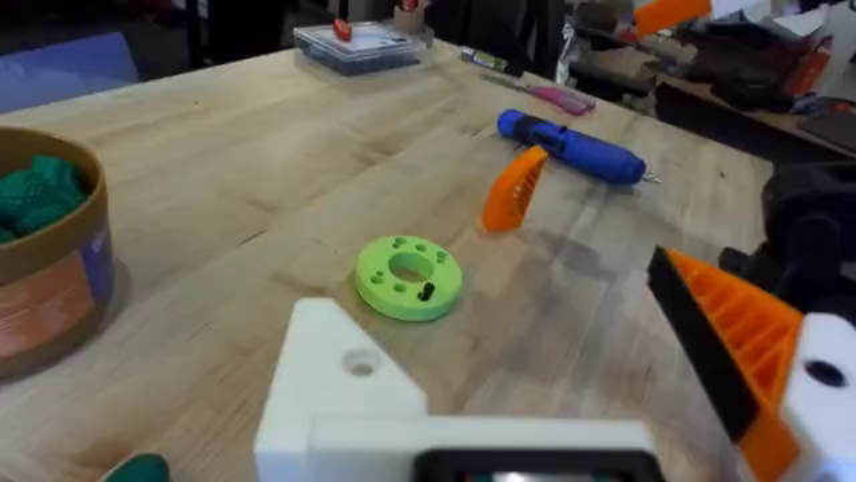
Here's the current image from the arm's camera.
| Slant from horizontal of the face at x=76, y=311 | 84 degrees |
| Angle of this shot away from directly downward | 54 degrees |
